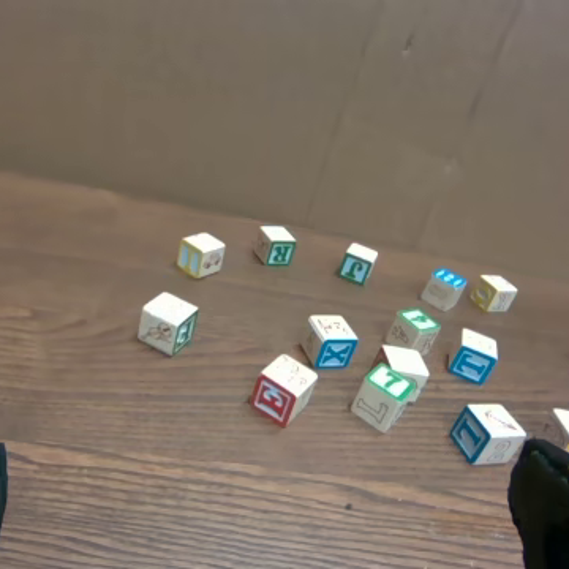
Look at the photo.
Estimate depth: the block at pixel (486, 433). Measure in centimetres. Its depth is about 33.8 centimetres.
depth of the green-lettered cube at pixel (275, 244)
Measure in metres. Close to 0.513 metres.
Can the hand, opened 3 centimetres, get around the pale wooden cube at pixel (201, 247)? no
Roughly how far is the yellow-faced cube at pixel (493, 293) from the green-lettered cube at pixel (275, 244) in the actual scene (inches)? The distance is about 9.4 inches.
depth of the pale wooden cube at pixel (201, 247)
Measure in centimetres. It's roughly 46.0 centimetres from the lens.
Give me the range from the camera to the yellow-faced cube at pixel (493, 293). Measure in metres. About 0.540 metres from the camera.
